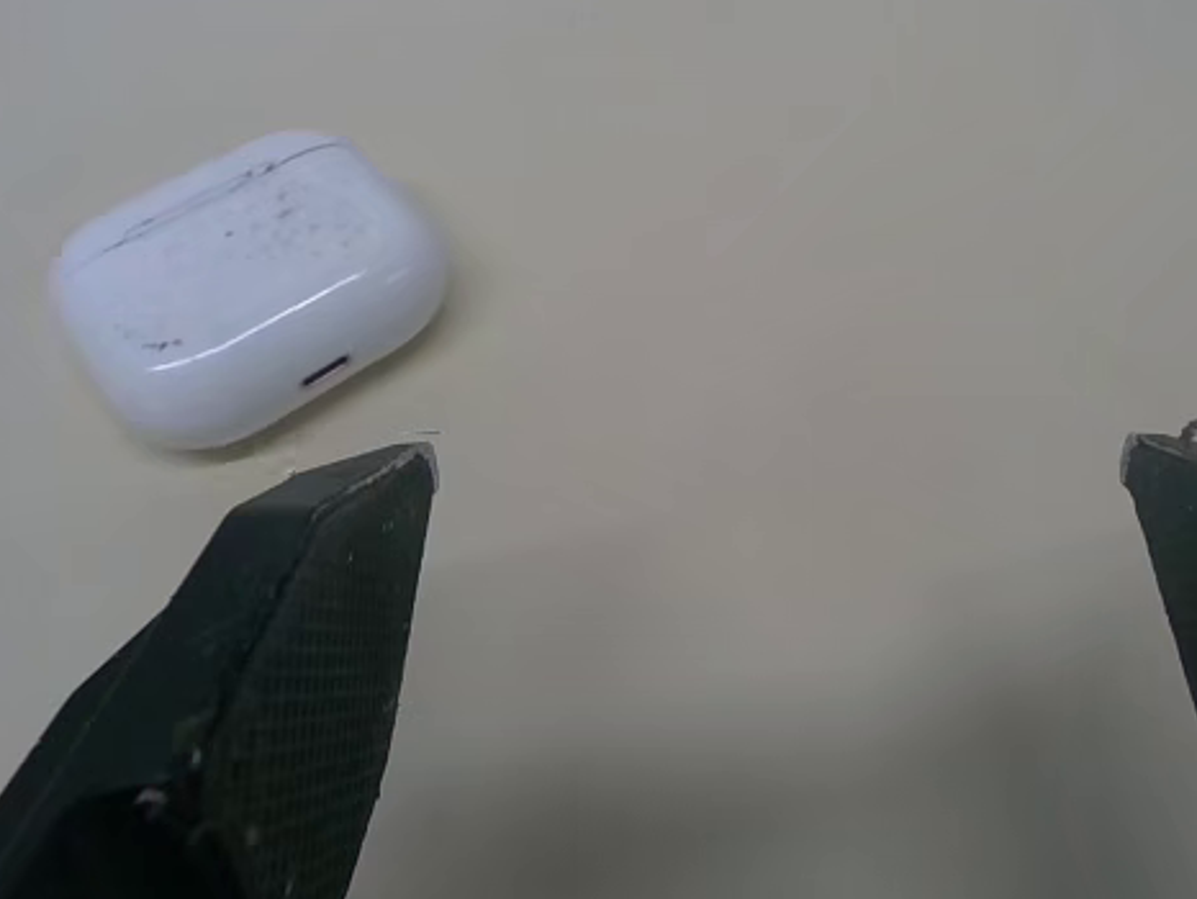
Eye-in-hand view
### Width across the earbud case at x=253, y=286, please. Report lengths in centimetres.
~4.8 centimeters

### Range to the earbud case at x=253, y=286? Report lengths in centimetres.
~13.6 centimeters

